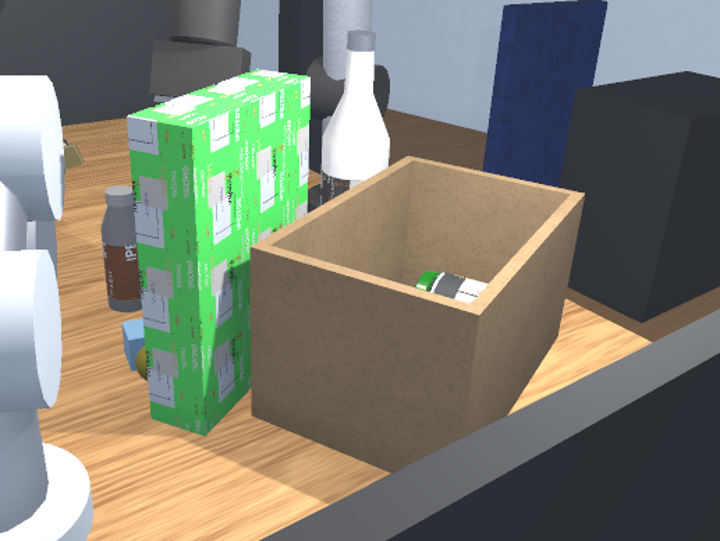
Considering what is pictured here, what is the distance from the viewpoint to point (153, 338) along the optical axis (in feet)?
2.139

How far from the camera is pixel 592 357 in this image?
32.62 inches

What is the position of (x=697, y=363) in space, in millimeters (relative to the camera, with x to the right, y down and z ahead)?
(133, 37, 307)

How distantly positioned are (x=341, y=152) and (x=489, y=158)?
75.49 inches

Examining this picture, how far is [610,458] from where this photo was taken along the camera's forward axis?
28.8cm

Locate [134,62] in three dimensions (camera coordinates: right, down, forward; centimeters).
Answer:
(-44.6, -41.1, 152.0)

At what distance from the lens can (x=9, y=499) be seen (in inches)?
20.29

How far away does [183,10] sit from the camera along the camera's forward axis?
2.445 feet

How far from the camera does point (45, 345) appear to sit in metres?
0.486

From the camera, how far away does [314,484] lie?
0.631 meters

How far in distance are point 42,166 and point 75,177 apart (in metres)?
0.765

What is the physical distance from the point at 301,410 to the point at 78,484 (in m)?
0.192

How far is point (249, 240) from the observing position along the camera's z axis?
0.675 meters

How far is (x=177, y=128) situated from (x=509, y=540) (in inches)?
15.69

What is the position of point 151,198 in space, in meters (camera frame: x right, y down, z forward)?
(-0.161, -0.055, 0.593)

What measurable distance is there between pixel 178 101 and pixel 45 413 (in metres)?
0.308

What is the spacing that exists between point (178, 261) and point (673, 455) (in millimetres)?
402

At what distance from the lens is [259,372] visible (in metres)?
0.681
